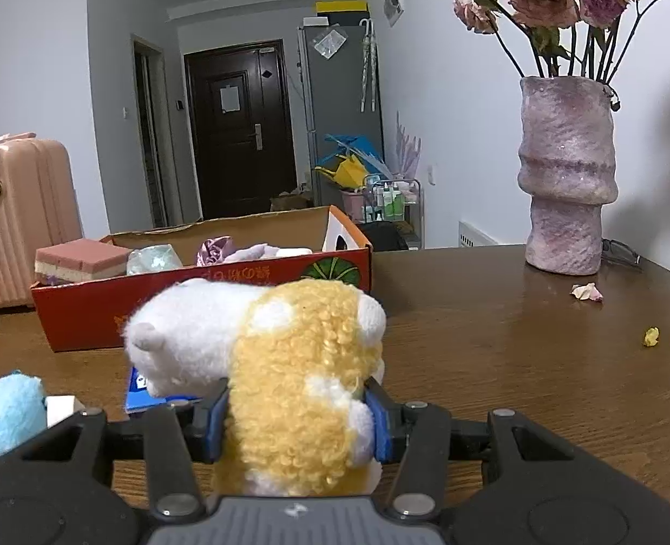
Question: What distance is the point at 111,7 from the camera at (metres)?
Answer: 2.33 m

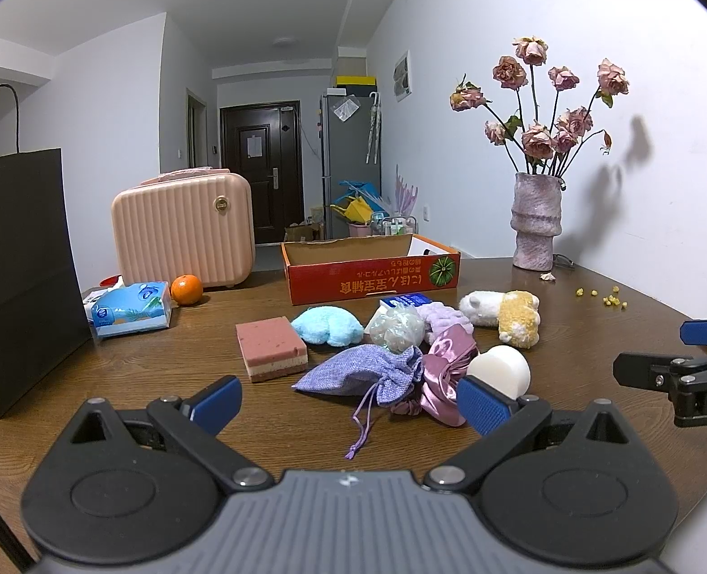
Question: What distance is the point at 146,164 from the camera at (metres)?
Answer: 2.34 m

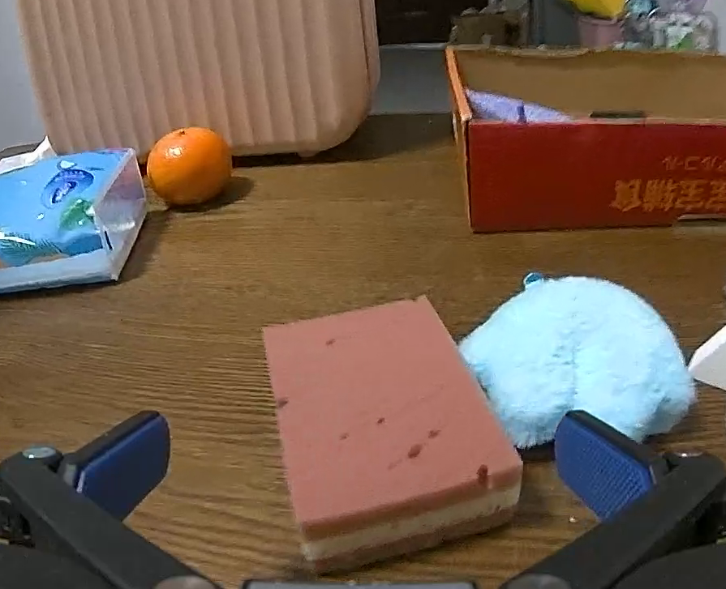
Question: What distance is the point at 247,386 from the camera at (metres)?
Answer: 0.27 m

